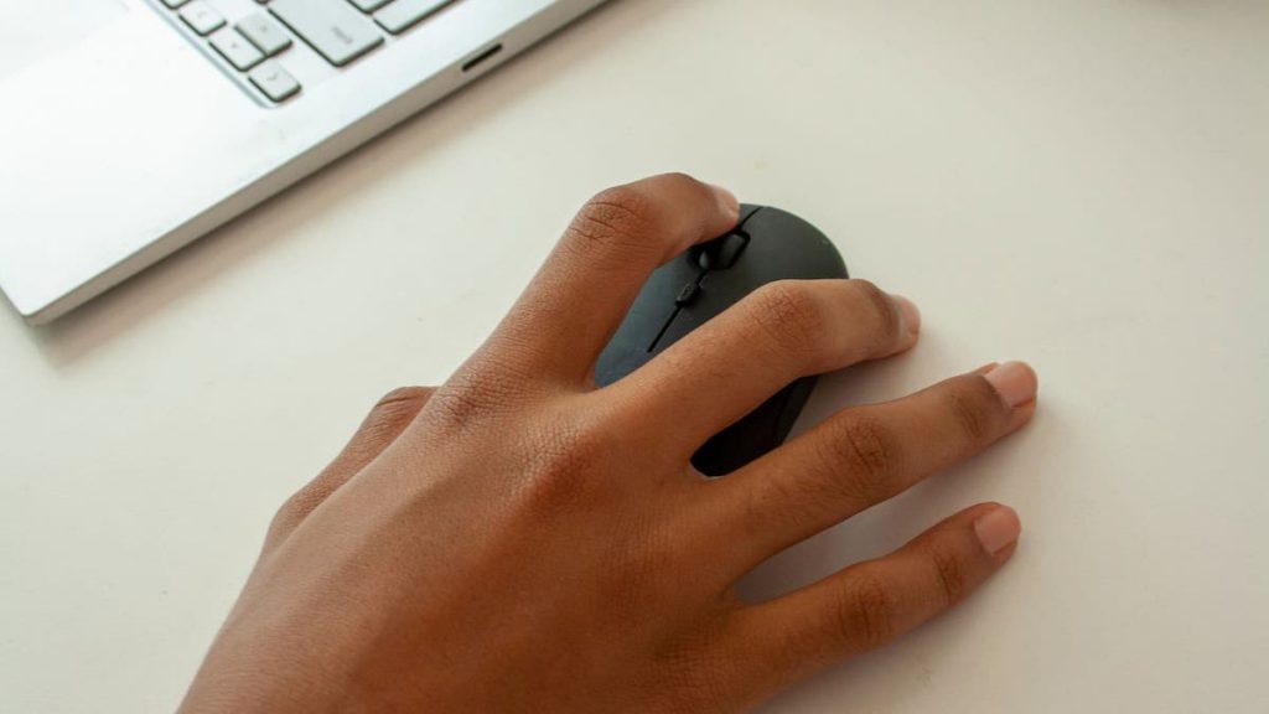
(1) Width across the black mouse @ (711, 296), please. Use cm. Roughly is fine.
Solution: The black mouse @ (711, 296): about 6 cm.
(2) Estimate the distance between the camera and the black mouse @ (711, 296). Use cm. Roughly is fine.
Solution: Maybe 57 cm.
